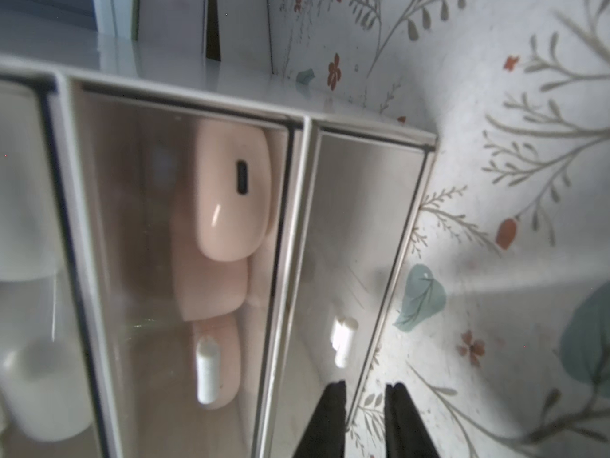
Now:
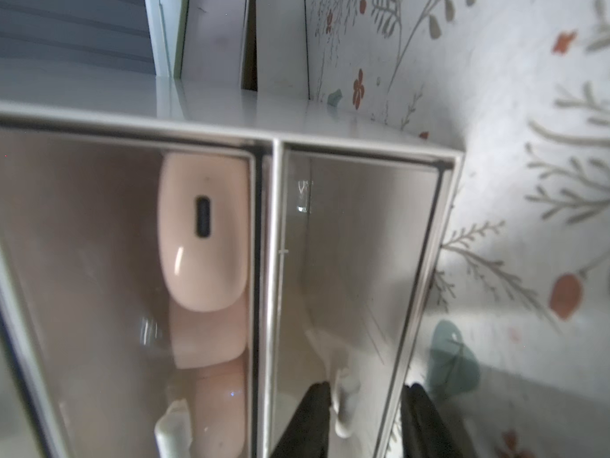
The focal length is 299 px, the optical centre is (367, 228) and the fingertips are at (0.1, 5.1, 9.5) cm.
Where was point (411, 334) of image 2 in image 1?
[394, 282]
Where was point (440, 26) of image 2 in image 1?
[417, 31]
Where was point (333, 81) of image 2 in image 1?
[304, 59]
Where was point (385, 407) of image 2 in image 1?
[371, 341]
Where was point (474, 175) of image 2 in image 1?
[445, 152]
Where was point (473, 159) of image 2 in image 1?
[444, 140]
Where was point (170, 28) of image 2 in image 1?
out of view
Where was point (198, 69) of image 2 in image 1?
[157, 31]
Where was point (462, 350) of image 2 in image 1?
[432, 284]
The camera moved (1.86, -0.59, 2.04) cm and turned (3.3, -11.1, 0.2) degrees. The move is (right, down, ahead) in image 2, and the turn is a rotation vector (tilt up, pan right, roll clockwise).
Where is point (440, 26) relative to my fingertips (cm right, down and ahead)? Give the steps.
In image 1: (417, 31)
Lens distortion: small
Without the rotation = (417, 31) rotated by (-3.3, 11.1, -0.2) degrees = (476, 45)
Disparity in x = 476 − 440 = 36 px
Pixels from centre = 476 − 367 = 109 px
Depth = (focal length × move right − pixels from centre × move ahead) / disparity = (299 × 1.86 − 109 × 2.04) / 36 = (556.14 − 222.36) / 36 = 333.78 / 36 = 9.3 cm
Right of the camera ≈ 2.3 cm
Down from the camera ≈ -5.8 cm
From the fingertips = (right, down, depth) − fingertips = (2.3, -5.8, 9.3) − (0.1, 5.1, 9.5) = (2.2, -10.9, -0.2) cm
Between the fingers? no
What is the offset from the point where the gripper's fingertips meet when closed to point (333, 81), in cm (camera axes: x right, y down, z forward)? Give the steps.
In image 1: (304, 59)
Lens distortion: small
Without the rotation = (304, 59) rotated by (-3.3, 11.1, -0.2) degrees = (363, 84)
Disparity in x = 363 − 333 = 30 px
Pixels from centre = 363 − 367 = -4 px
Depth = (focal length × move right − pixels from centre × move ahead) / disparity = (299 × 1.86 − (-4) × 2.04) / 30 = (556.14 − (-8.16)) / 30 = 564.3 / 30 = 18.8 cm
Right of the camera ≈ -2.2 cm
Down from the camera ≈ -8.6 cm
From the fingertips = (right, down, depth) − fingertips = (-2.2, -8.6, 18.8) − (0.1, 5.1, 9.5) = (-2.3, -13.7, 9.3) cm
Between the fingers? no
